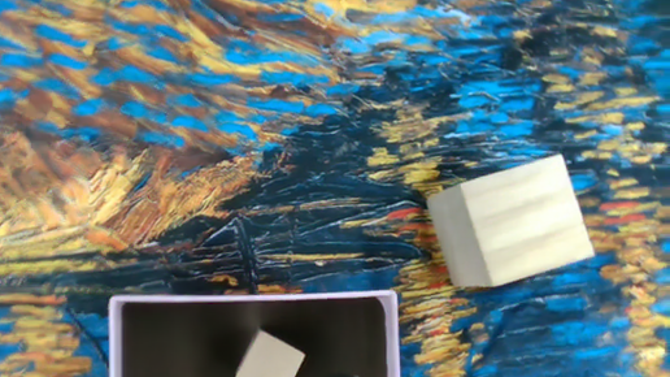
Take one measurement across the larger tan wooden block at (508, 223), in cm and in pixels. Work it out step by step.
Physical size ≈ 5.8 cm
Edge pixels: (493, 174), (525, 276)
Size in pixels = √((525 − 493)² + (276 − 174)²) = 107 px
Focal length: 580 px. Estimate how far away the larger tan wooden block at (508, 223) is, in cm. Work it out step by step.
Depth = focal length × physical size / size in pixels = 580 × 5.8 / 107 = 31.4 cm
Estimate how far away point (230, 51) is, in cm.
38.3
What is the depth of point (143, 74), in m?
0.376
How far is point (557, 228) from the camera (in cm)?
32.5
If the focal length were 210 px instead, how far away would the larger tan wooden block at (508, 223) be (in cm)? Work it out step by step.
Depth = focal length × physical size / size in pixels = 210 × 5.8 / 107 = 11.4 cm
